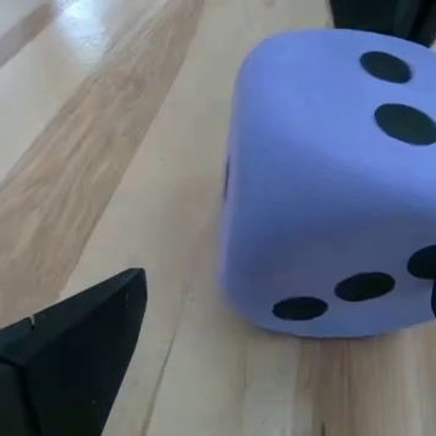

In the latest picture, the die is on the right.
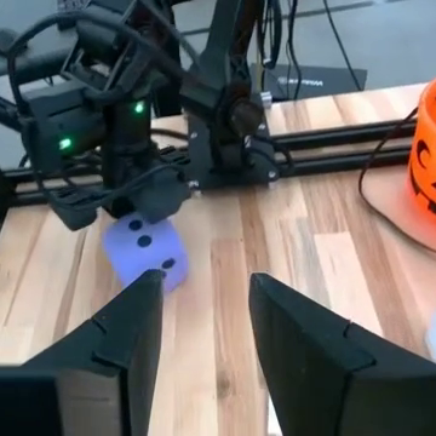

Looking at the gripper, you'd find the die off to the left in this shot.
